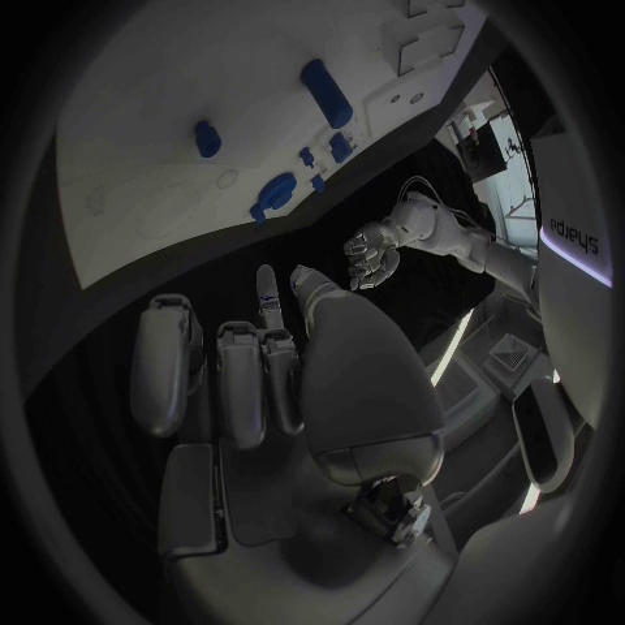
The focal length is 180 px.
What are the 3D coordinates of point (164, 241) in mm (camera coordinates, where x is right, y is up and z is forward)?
(-154, 61, 145)

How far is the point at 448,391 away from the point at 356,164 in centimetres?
252.6

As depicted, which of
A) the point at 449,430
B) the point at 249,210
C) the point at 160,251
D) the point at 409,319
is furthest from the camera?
the point at 449,430

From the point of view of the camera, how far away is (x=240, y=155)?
0.112 metres

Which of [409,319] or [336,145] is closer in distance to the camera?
[336,145]

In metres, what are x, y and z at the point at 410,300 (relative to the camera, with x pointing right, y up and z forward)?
(0.673, 0.063, 1.039)

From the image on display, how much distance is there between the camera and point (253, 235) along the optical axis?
1.248 ft

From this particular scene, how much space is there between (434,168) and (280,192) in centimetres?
129.8

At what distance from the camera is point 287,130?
116mm

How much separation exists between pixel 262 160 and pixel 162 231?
4.41 inches

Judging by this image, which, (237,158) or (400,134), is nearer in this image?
(237,158)

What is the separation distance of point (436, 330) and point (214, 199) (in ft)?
5.165

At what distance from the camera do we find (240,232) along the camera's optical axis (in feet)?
1.023

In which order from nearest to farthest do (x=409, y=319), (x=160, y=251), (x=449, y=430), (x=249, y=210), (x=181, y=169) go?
(x=181, y=169) → (x=160, y=251) → (x=249, y=210) → (x=409, y=319) → (x=449, y=430)

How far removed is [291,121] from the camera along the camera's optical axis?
4.21 inches

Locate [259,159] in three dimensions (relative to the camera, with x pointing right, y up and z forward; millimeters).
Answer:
(-44, 112, 134)

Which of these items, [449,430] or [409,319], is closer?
[409,319]

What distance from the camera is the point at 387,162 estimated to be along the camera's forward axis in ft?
1.491

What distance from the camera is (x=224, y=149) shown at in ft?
0.306

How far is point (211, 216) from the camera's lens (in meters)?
0.182

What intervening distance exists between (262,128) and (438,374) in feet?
6.560

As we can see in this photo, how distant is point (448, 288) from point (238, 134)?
1.489m

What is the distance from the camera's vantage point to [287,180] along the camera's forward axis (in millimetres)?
212
